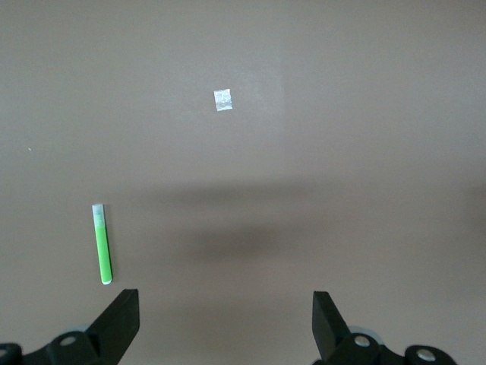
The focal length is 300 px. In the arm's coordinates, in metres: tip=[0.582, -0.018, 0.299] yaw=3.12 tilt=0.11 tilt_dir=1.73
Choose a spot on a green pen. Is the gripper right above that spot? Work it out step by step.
Green pen: at (99, 212)
Spot straight below the gripper: (235, 188)
Error right in the image ≈ -0.216 m
Error up in the image ≈ -0.033 m
Image right, in the arm's axes = (cos(yaw), sin(yaw)) = (cos(3.12), sin(3.12)) = (-1.000, 0.022)
Image up, in the arm's axes = (-sin(yaw), cos(yaw)) = (-0.022, -1.000)
Move = error right × image right + error up × image up = -0.216 × (-1.000, 0.022) + (-0.033) × (-0.022, -1.000) = (0.217, 0.028) m
New position = tip + move = (0.582, -0.018) + (0.217, 0.028) = (0.799, 0.010) m
Distance to move = √(0.217² + 0.028²) = 0.219 m
Lined up (within 0.02 m)? 0.219 ≥ 0.02, so no
